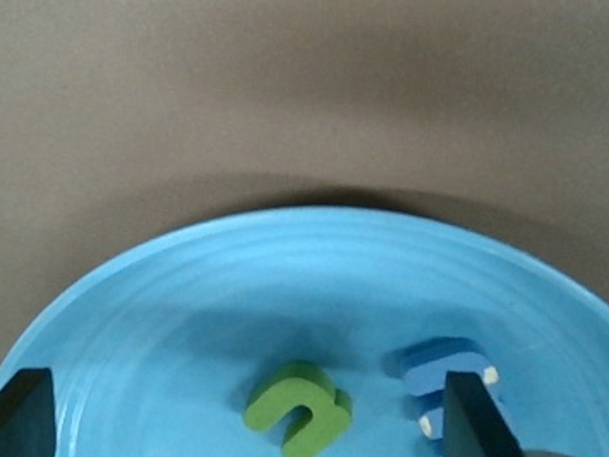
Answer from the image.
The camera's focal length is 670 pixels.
What is the forward (approach-axis) distance from the jaw tips to the green arch-shaped foam letter?
A: 2.3 cm
B: 0.7 cm
C: 4.1 cm
D: 1.3 cm
Answer: A
What's the planar correction from the current tool axis to the sky-blue round plastic plate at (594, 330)?
A: 8.3 cm right and 2.1 cm down
B: 8.3 cm left and 2.1 cm up
C: 8.3 cm left and 2.1 cm down
D: 8.3 cm right and 2.1 cm up
Answer: D
Tell me the horizontal and vertical moves to align the end effector with the green arch-shaped foam letter. (Unit: cm)
Answer: 1.3 cm right and 1.1 cm down
what depth is the sky-blue round plastic plate at
A: 164.2 cm
B: 75.3 cm
C: 34.6 cm
D: 15.9 cm
Answer: D
